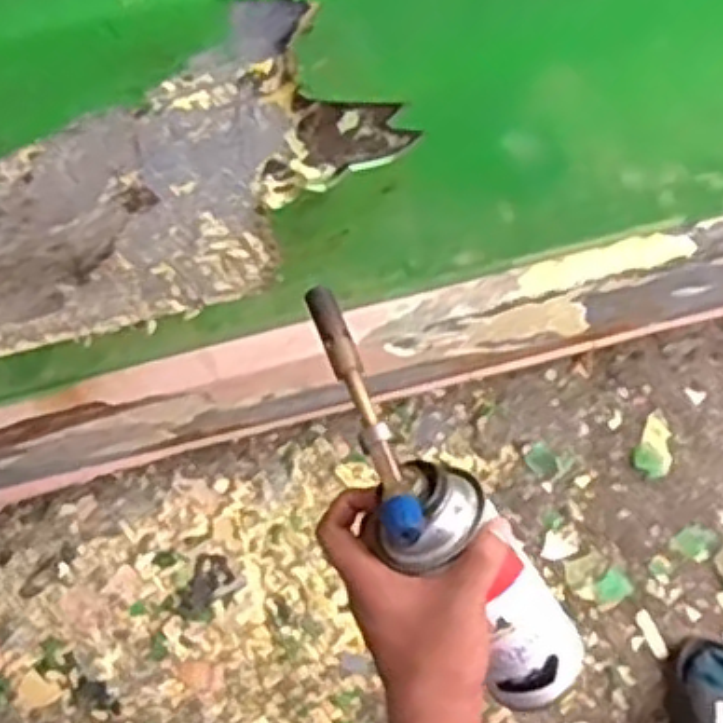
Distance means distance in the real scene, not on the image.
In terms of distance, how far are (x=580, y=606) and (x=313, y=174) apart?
88.1 centimetres

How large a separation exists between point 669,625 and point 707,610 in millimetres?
47

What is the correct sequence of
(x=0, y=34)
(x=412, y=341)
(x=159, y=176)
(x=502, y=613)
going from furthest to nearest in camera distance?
(x=412, y=341) → (x=502, y=613) → (x=159, y=176) → (x=0, y=34)

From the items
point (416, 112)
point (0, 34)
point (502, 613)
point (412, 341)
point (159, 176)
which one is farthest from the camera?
point (416, 112)

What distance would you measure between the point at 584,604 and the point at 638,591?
0.215 feet

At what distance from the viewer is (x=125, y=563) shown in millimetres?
1319

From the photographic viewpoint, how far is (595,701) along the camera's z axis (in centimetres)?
126.2

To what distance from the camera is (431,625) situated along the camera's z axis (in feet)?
1.823

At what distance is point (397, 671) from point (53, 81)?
1.068ft

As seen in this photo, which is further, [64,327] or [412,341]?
[412,341]

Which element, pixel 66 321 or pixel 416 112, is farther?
pixel 416 112

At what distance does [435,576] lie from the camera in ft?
1.849

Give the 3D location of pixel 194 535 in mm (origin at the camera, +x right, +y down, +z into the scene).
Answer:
(-200, 208, 1317)

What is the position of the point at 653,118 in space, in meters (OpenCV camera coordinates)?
(0.387, -0.323, 1.436)

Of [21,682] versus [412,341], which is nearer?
[412,341]

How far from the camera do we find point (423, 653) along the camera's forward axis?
553mm

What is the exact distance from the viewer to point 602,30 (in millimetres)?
1357

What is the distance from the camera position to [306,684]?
128.6 cm

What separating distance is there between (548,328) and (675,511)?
49.7 cm

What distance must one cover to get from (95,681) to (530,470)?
1.873 feet

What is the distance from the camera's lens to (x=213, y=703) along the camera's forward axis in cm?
128.6

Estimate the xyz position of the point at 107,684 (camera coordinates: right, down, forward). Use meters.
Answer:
(-0.298, 0.378, 1.294)

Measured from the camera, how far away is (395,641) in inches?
21.88
